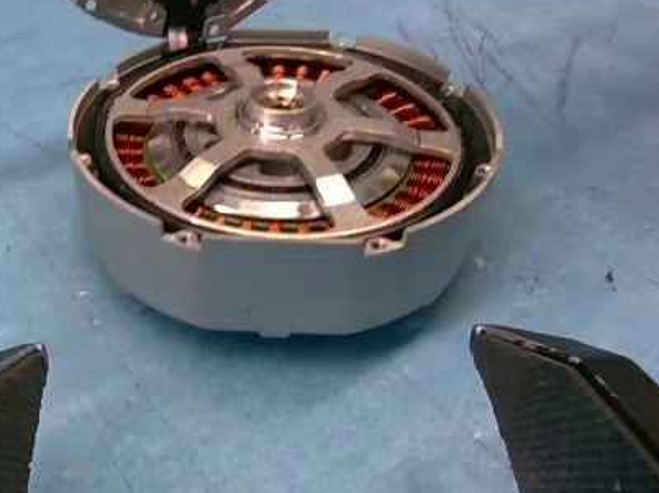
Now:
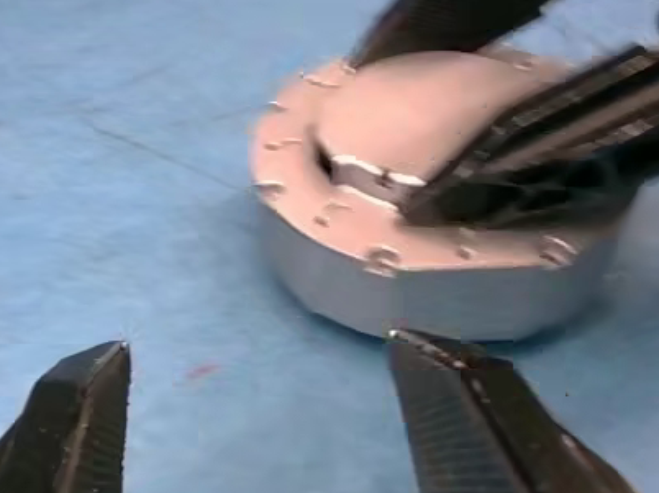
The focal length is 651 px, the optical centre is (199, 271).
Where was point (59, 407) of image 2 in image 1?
on the gripper
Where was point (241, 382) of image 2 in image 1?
hidden
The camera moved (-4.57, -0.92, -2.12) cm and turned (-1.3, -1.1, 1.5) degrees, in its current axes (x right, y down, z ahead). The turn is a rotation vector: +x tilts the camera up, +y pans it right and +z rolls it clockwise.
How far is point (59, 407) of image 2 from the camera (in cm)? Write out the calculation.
Same point in image 1: it moves with the camera, so can't triangulate
Estimated depth ≈ 7.9 cm
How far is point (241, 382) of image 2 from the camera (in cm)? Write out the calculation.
Same point in image 1: hidden, so can't triangulate
Estimated depth ≈ 15.0 cm
